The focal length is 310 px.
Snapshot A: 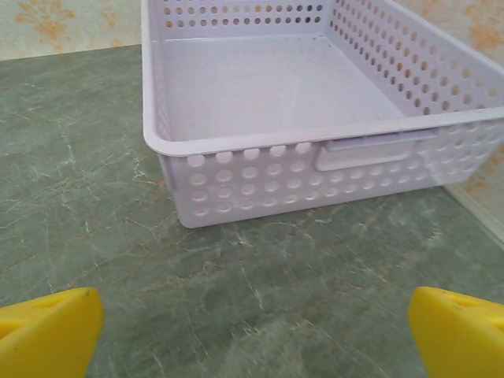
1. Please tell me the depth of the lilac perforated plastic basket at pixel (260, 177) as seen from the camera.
17.0 centimetres.
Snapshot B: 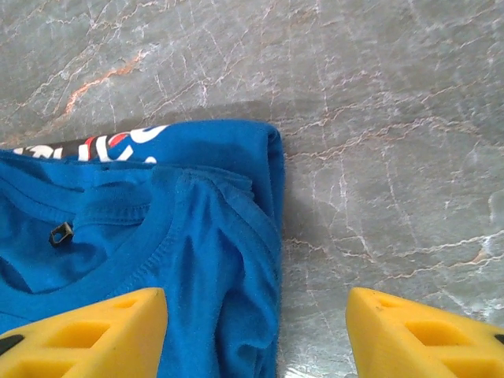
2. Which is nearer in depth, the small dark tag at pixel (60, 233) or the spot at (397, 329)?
The spot at (397, 329).
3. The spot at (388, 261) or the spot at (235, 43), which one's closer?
The spot at (388, 261).
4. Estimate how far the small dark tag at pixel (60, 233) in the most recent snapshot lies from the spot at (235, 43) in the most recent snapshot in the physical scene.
16.0 centimetres.
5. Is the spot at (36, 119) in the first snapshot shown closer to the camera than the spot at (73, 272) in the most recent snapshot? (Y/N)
N.
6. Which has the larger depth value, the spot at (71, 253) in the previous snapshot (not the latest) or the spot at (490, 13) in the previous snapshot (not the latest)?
The spot at (490, 13) in the previous snapshot (not the latest).
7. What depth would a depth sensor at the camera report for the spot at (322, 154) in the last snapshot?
17.1 centimetres.
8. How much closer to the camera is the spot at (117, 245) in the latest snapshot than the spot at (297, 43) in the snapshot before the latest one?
24.7 centimetres.
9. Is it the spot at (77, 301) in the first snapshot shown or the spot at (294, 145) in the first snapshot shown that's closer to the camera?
The spot at (77, 301) in the first snapshot shown.
